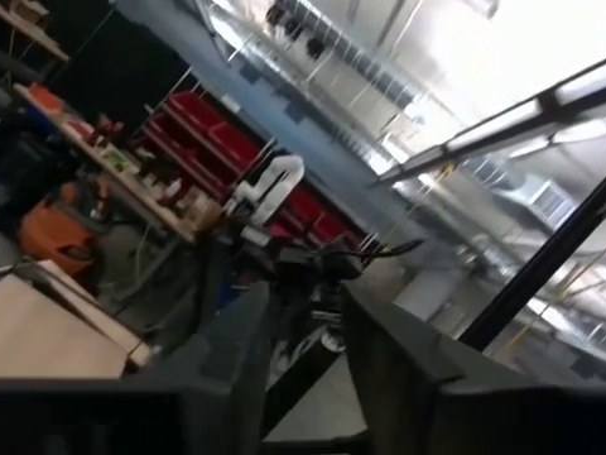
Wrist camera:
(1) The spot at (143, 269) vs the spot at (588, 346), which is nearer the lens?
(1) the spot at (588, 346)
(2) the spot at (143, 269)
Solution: (2) the spot at (143, 269)
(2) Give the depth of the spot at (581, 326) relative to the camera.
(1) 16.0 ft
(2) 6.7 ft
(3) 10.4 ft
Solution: (1) 16.0 ft
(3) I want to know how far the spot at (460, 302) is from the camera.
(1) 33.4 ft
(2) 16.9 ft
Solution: (2) 16.9 ft
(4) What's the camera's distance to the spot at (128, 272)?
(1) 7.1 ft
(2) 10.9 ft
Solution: (2) 10.9 ft
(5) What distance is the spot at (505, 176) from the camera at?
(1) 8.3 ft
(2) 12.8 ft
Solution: (2) 12.8 ft
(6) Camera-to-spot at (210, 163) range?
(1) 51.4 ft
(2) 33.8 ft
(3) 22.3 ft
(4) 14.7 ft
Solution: (4) 14.7 ft
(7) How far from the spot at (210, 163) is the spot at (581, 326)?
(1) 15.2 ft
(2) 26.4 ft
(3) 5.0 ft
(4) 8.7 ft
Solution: (1) 15.2 ft
